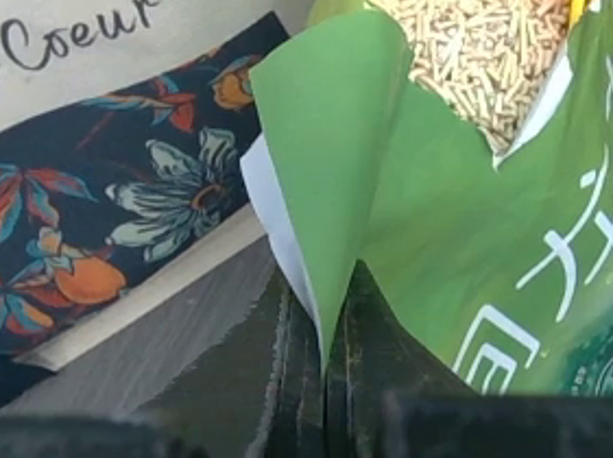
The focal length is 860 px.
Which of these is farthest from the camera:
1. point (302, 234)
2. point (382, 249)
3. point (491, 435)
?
point (382, 249)

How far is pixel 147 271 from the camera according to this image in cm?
38.0

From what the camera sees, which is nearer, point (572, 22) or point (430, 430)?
point (430, 430)

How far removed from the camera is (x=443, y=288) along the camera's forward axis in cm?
18.4

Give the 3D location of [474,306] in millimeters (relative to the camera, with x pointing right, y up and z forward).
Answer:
(38, -17, 196)

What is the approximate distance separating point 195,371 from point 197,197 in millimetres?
257

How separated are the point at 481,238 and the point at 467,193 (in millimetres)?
15

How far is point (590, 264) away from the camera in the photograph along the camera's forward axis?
0.716 feet

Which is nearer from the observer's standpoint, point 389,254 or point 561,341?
point 389,254

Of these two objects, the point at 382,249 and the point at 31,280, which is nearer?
the point at 382,249

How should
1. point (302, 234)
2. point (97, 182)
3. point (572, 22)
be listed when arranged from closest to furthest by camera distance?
point (302, 234)
point (572, 22)
point (97, 182)

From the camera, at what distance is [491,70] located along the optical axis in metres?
0.182

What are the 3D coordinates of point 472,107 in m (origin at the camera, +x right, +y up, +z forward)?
(0.035, 0.026, 0.179)

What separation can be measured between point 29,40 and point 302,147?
0.568 feet

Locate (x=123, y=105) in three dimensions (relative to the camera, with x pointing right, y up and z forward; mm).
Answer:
(-62, 42, 293)

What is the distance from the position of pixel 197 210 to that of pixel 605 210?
0.188m

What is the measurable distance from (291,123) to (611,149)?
0.376ft

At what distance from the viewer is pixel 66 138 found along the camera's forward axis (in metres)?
0.305

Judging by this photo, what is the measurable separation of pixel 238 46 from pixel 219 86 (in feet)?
0.062

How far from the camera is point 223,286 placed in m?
0.426

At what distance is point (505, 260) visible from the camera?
0.639 feet

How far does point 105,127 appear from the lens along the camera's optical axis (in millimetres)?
301

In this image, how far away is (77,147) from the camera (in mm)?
309
